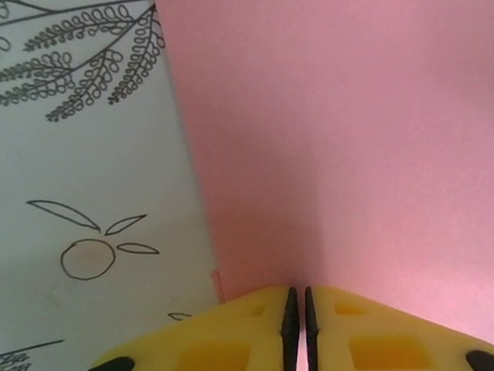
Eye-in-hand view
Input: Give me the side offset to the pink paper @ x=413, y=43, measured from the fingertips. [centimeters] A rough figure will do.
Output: 2 centimeters to the right
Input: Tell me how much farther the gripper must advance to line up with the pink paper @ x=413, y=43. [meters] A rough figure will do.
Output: 0.01 meters
